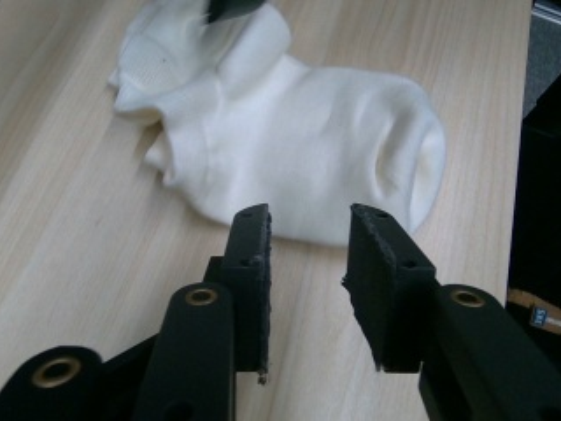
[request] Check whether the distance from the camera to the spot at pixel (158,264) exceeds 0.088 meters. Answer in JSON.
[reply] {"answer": true}
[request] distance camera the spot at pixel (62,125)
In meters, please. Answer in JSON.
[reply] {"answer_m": 0.159}
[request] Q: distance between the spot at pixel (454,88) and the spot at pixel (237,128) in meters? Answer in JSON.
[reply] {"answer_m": 0.114}
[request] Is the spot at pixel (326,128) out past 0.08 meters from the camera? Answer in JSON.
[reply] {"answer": true}
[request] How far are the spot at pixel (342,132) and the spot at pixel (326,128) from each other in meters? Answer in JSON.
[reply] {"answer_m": 0.007}
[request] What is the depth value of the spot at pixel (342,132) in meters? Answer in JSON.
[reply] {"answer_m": 0.176}
